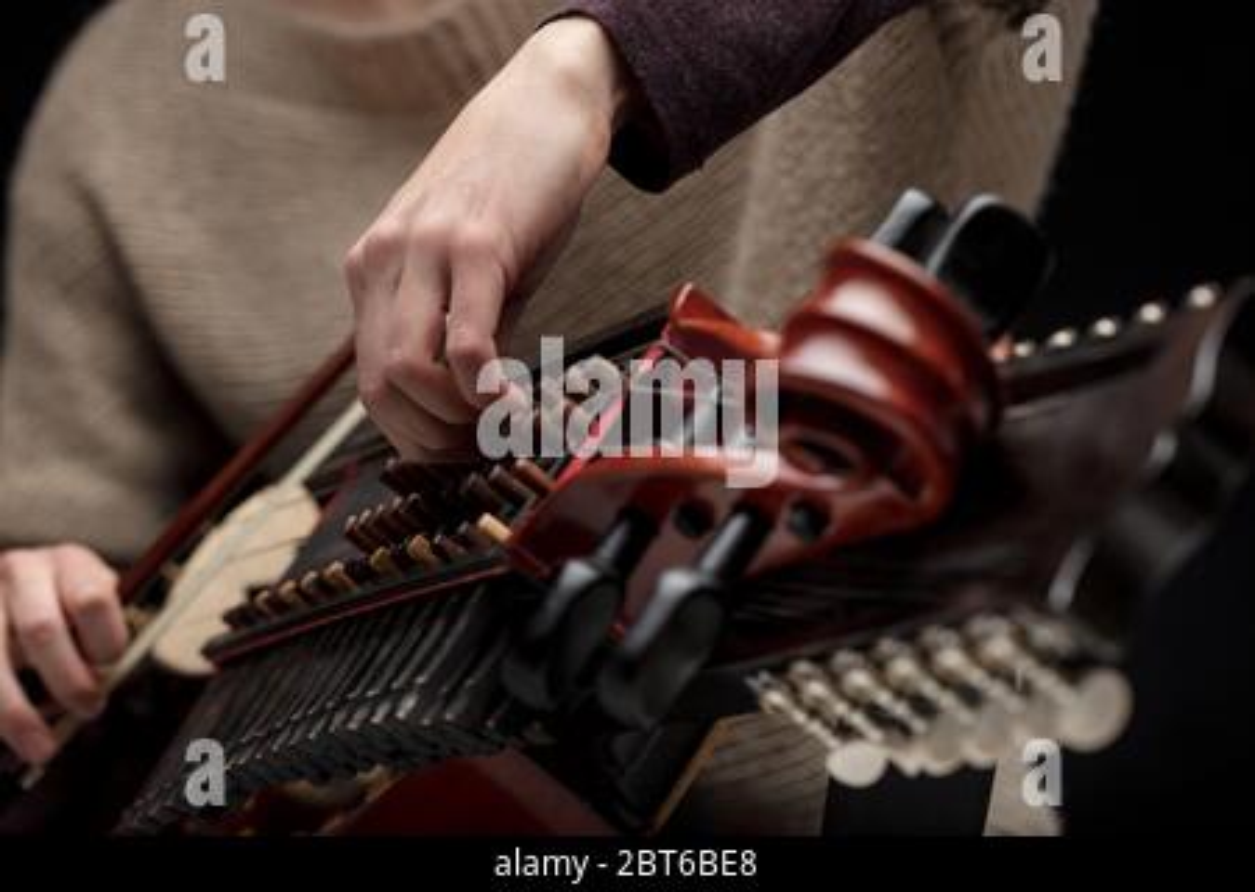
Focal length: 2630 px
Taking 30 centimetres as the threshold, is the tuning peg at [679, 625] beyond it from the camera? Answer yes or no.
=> Yes.
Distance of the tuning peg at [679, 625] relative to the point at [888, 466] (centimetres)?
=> approx 6.1 centimetres
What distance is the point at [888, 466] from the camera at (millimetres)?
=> Around 592 millimetres.
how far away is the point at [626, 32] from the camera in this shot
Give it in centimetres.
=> 69.8 centimetres.
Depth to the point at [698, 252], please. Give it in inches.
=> 30.4 inches or so.
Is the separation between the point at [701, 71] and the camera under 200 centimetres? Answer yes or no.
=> Yes.
